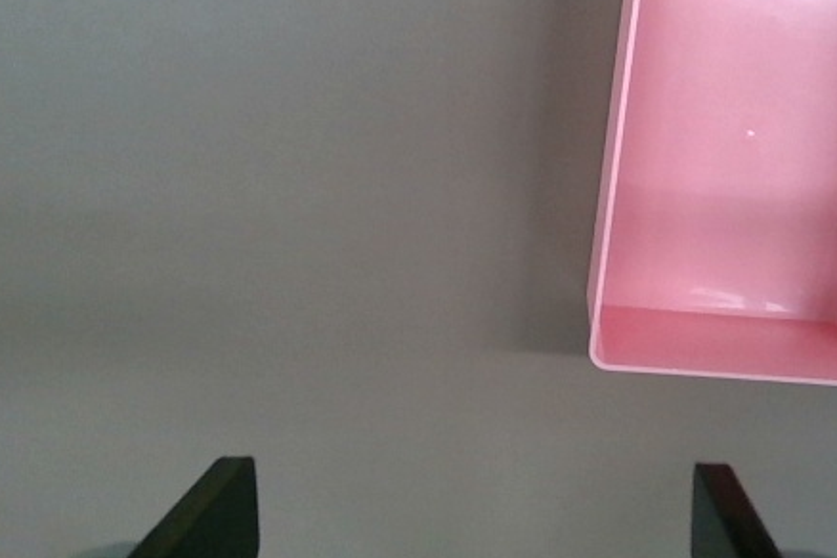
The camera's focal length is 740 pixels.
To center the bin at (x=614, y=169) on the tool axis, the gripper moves 3 inches to the right and 2 inches up.
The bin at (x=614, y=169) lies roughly 14 inches from the fingertips.
